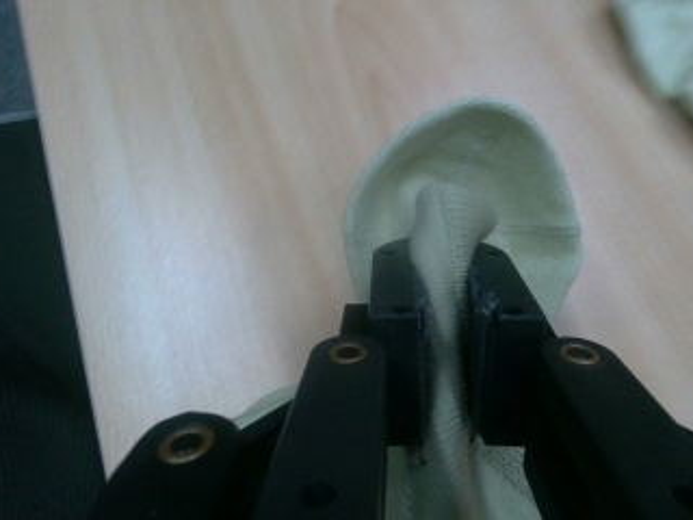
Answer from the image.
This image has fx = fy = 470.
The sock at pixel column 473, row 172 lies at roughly 13.2 cm from the camera.
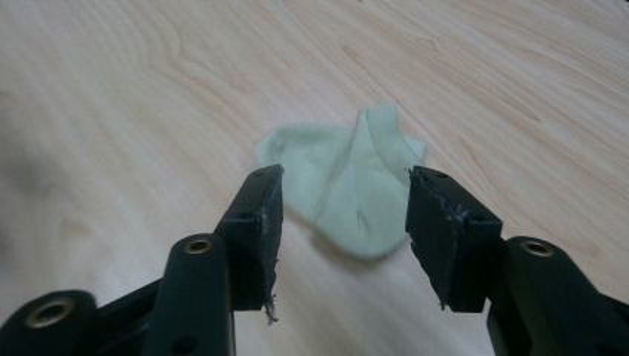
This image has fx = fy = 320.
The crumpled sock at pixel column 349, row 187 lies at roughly 19.7 cm from the camera.
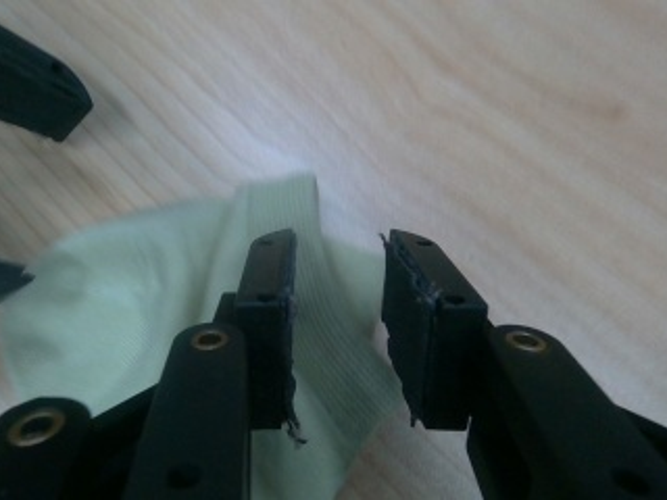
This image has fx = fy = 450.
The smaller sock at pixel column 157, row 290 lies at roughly 10.1 cm from the camera.
